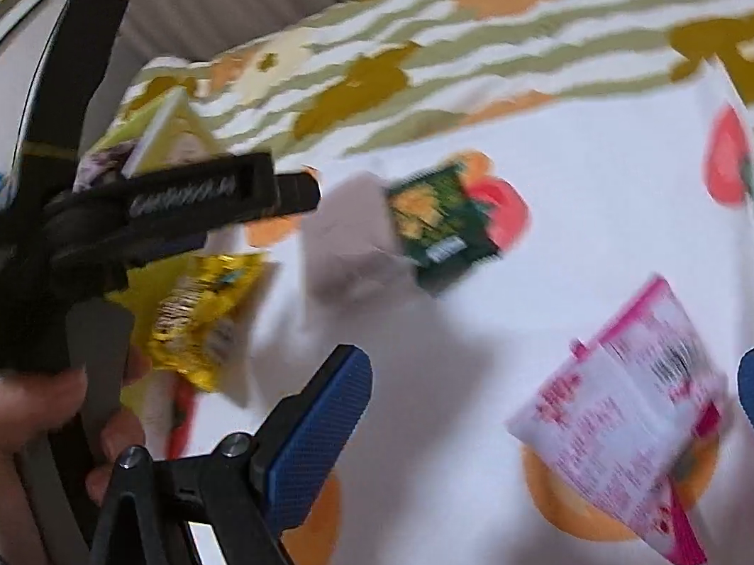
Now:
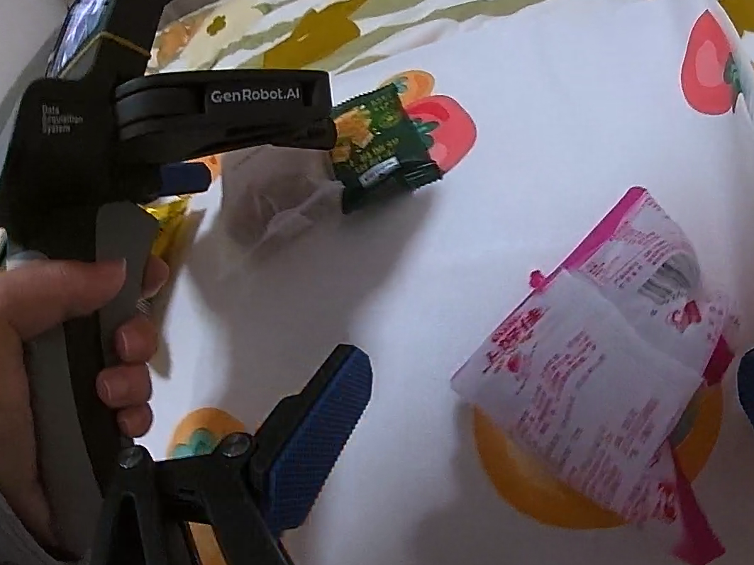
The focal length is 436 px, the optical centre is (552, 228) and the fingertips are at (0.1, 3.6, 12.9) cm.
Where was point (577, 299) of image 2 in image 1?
[606, 370]
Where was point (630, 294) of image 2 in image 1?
[644, 371]
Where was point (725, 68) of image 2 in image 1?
[740, 163]
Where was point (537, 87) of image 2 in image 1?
[581, 177]
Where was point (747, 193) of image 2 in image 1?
[745, 287]
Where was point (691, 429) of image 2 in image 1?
[688, 468]
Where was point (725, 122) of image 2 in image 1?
[737, 215]
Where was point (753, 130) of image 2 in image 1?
out of view
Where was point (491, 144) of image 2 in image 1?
[542, 229]
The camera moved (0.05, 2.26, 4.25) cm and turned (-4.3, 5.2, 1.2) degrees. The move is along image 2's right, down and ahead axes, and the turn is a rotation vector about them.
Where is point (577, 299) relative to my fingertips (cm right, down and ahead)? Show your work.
In image 1: (606, 370)
Lens distortion: too large to triangulate
Estimated depth ~ 12.3 cm
Right of the camera = (x - centre x) * depth / focal length = (577 - 552) * 12.3 / 436 = 0.7 cm
Down from the camera = (y - centre y) * depth / focal length = (299 - 228) * 12.3 / 436 = 2.0 cm
Offset = (right, down, depth) - fingertips = (0.7, 2.0, 12.3) - (0.1, 3.6, 12.9) = (0.6, -1.6, -0.6) cm
Between the fingers? maybe
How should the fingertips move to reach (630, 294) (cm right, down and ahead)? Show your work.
In image 1: (644, 371)
Lens distortion: too large to triangulate
Estimated depth ~ 11.3 cm
Right of the camera = (x - centre x) * depth / focal length = (630 - 552) * 11.3 / 436 = 2.0 cm
Down from the camera = (y - centre y) * depth / focal length = (294 - 228) * 11.3 / 436 = 1.7 cm
Offset = (right, down, depth) - fingertips = (2.0, 1.7, 11.3) - (0.1, 3.6, 12.9) = (1.9, -1.9, -1.6) cm
Between the fingers? no
